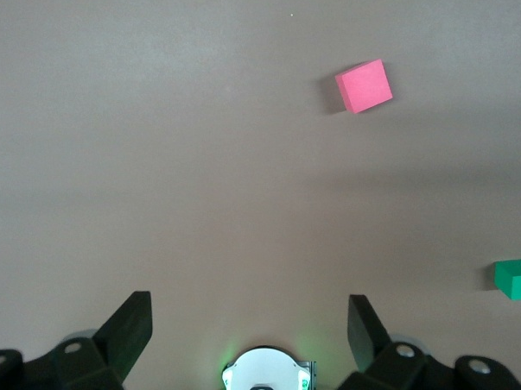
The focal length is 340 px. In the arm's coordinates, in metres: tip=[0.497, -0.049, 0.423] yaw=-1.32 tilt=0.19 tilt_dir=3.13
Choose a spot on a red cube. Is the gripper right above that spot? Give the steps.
Red cube: at (365, 85)
Spot straight below the gripper: (277, 156)
Offset right in the image ≈ 0.131 m
Offset up in the image ≈ 0.113 m
Image right, in the arm's axes = (cos(yaw), sin(yaw)) = (cos(-1.32), sin(-1.32)) = (0.248, -0.969)
Image up, in the arm's axes = (-sin(yaw), cos(yaw)) = (0.969, 0.248)
Move = offset right * image right + offset up * image up = 0.131 * (0.248, -0.969) + 0.113 * (0.969, 0.248) = (0.142, -0.099) m
Target = tip + move = (0.497, -0.049) + (0.142, -0.099) = (0.639, -0.148) m
Length of the move = sqrt(0.142^2 + (-0.099)^2) = 0.173 m
Lined up (within 0.02 m)? 0.173 >= 0.02, so no
